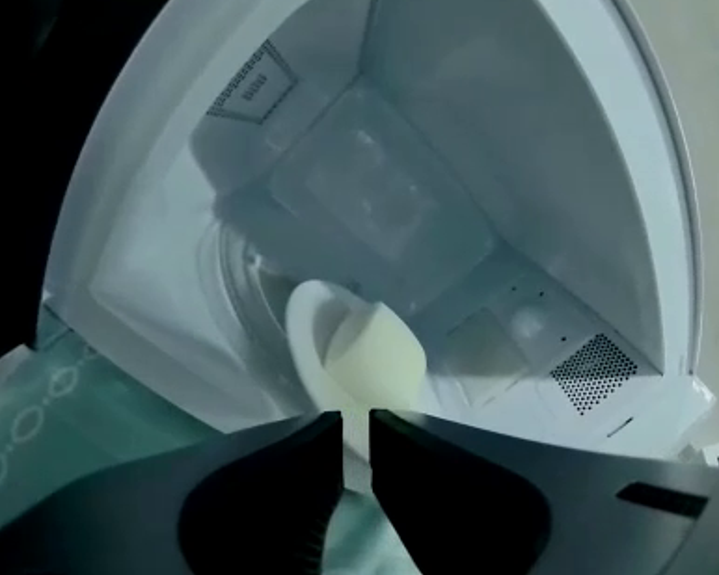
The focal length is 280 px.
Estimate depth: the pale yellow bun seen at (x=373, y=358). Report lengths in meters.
0.157 meters.
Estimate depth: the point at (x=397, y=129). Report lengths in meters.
0.272 meters.
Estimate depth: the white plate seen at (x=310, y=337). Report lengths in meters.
0.153 meters.
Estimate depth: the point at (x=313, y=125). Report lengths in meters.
0.269 meters.
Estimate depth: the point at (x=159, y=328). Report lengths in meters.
0.103 meters.
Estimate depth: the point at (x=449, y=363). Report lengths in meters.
0.280 meters.
